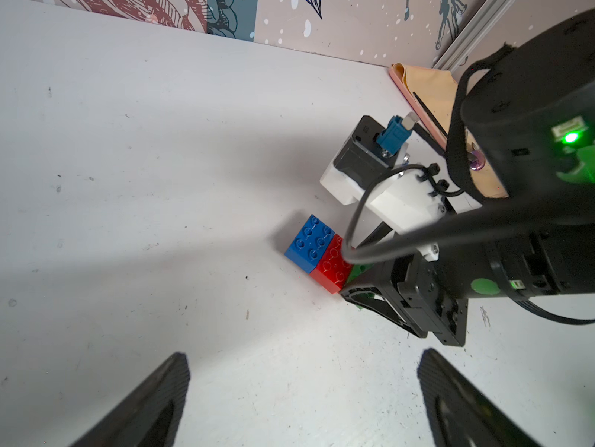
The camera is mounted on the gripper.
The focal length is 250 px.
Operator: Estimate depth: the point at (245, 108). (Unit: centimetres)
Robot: 36.4 centimetres
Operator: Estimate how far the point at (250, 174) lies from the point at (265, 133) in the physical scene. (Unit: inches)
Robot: 3.0 inches
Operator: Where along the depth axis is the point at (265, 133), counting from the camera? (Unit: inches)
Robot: 14.0 inches
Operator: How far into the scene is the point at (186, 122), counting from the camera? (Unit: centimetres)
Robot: 31.4 centimetres
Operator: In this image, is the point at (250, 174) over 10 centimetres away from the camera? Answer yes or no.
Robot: yes
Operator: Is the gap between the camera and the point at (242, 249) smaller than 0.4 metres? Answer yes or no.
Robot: yes
